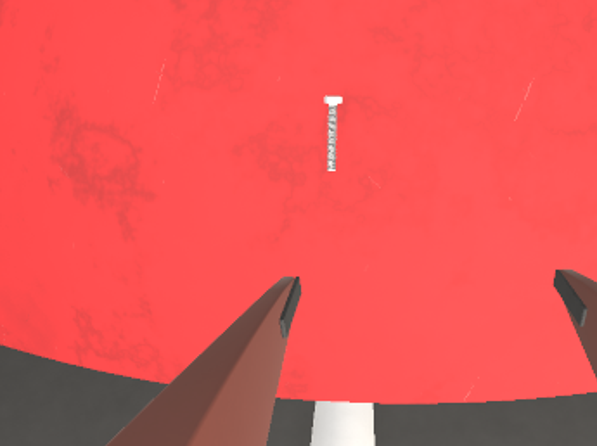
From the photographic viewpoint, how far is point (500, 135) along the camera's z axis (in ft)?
0.56

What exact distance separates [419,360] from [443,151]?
116 millimetres

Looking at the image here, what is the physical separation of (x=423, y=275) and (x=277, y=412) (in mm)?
566

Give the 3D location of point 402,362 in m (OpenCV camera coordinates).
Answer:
(0.055, 0.077, 0.221)

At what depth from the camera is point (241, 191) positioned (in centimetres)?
19.9

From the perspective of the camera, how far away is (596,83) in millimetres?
153

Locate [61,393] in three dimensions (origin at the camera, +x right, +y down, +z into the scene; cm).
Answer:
(-46.4, 31.2, 69.0)

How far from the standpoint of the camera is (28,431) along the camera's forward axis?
592 millimetres

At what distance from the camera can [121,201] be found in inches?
8.31

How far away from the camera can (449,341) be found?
212 mm

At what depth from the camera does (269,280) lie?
21.4 centimetres

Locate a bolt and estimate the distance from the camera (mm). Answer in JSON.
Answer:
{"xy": [331, 132], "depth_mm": 178}

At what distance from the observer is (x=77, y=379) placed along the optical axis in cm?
73.0
